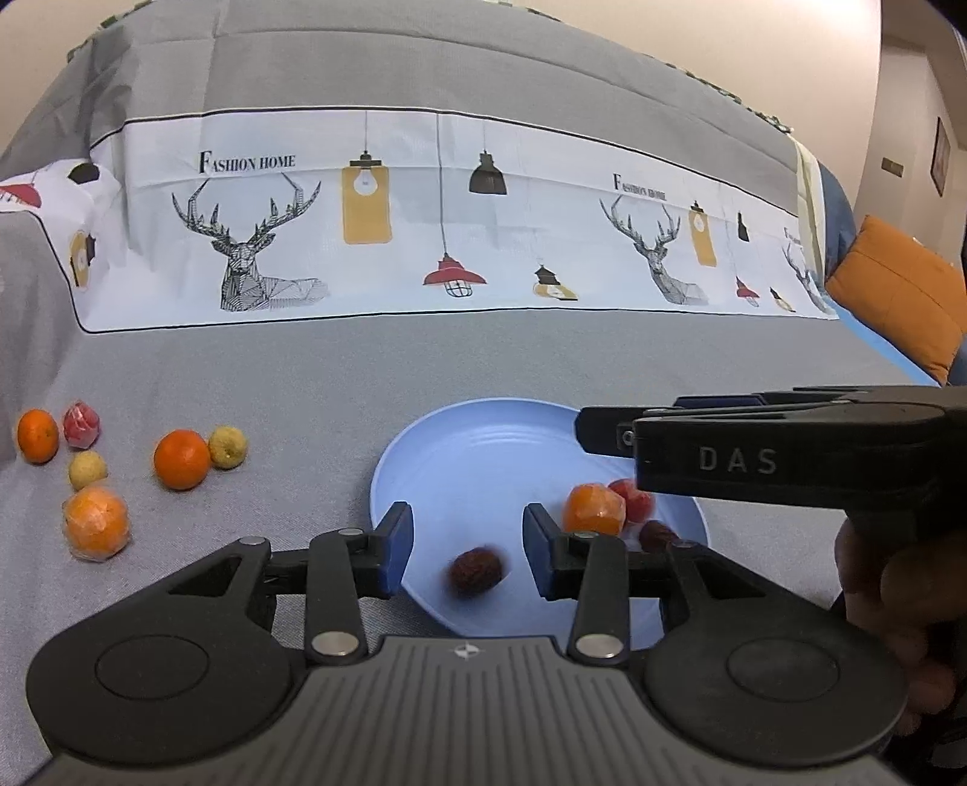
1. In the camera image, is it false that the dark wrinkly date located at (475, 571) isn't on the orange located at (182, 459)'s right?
Yes.
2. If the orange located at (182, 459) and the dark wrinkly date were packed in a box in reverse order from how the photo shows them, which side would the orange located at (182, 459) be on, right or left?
Right.
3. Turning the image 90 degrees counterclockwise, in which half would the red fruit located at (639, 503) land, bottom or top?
Top.
